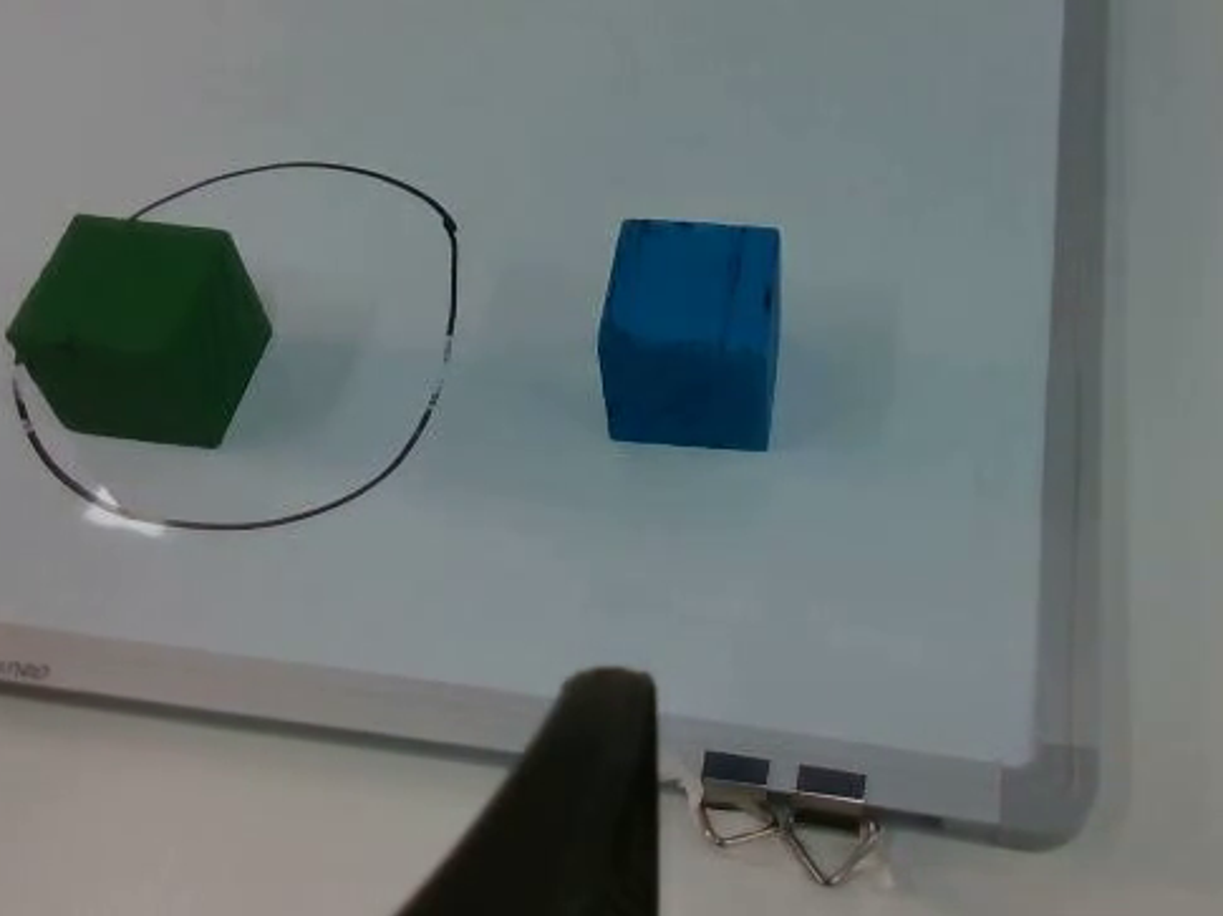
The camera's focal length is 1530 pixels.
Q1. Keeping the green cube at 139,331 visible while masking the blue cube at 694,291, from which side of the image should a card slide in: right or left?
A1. Right

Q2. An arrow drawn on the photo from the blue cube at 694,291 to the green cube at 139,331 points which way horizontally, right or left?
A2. Left

